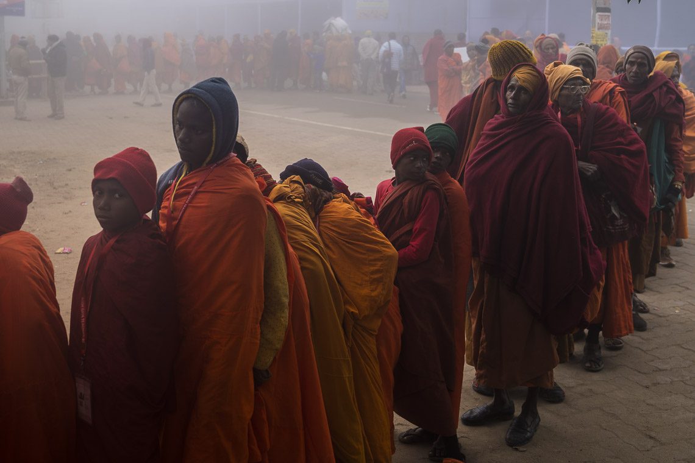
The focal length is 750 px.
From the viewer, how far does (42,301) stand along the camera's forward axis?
9.06 feet

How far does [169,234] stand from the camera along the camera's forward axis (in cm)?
276

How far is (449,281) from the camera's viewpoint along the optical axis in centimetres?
381

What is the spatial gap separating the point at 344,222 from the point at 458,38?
18859mm

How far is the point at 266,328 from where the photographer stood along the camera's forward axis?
9.30ft

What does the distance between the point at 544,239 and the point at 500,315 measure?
50 centimetres

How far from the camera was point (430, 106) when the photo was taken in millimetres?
19734

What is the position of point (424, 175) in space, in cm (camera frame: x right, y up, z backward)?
(40, 29, -388)

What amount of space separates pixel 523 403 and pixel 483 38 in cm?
1466

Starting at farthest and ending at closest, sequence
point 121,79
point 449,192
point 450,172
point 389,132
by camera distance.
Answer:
point 121,79, point 389,132, point 450,172, point 449,192

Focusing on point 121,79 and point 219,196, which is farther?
point 121,79

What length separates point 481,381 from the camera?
4223 mm

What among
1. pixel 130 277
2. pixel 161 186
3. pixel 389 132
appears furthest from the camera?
pixel 389 132

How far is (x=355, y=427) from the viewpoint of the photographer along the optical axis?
329 centimetres

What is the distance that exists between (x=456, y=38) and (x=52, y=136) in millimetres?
15269

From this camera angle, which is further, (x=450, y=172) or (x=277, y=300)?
(x=450, y=172)

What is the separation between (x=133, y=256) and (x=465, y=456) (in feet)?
7.54

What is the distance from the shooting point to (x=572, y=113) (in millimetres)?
4898

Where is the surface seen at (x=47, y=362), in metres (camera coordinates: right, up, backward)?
(-1.08, -0.47, -2.71)

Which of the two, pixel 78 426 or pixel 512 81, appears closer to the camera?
pixel 78 426

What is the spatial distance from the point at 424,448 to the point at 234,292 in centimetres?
191

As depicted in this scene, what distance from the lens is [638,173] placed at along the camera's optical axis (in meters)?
4.93

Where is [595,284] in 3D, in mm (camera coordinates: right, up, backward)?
(1356, -292, -4113)
